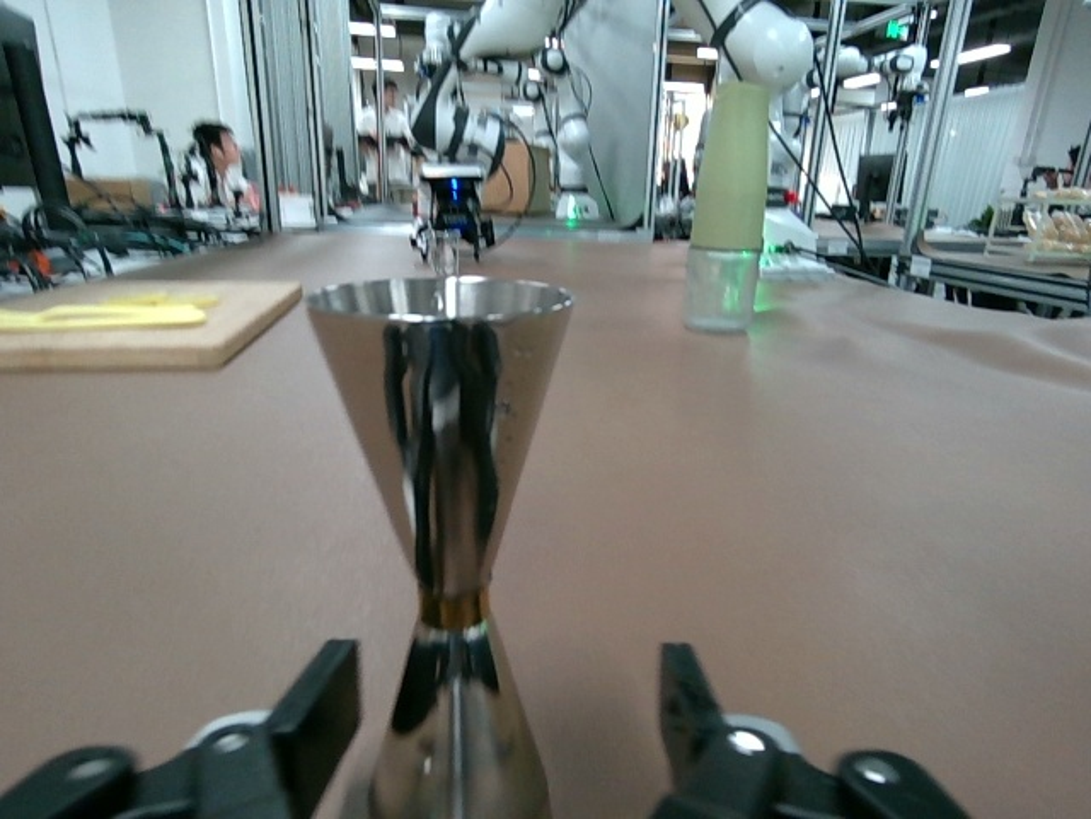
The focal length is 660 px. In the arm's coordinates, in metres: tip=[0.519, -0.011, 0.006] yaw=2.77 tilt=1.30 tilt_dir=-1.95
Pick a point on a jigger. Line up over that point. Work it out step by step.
Jigger: pixel (440, 362)
Spot straight below the gripper: (510, 666)
Error right in the picture: about -0.007 m
Error up in the picture: about -0.035 m (measured parallel to the ground, though from here the point appears above the landing spot)
Picture right, in the arm's axes = (cos(yaw), sin(yaw)) = (cos(2.77), sin(2.77)) = (-0.932, 0.363)
Picture up, in the arm's axes = (-sin(yaw), cos(yaw)) = (-0.363, -0.932)
Move = error right * picture right + error up * picture up = -0.007 * (-0.932, 0.363) + (-0.035) * (-0.363, -0.932) = (0.019, 0.030) m
New position = tip + move = (0.519, -0.011) + (0.019, 0.030) = (0.538, 0.019) m
Length of the move = sqrt(0.019^2 + 0.030^2) = 0.036 m
Lined up already (within 0.02 m)? 0.036 >= 0.02, so no
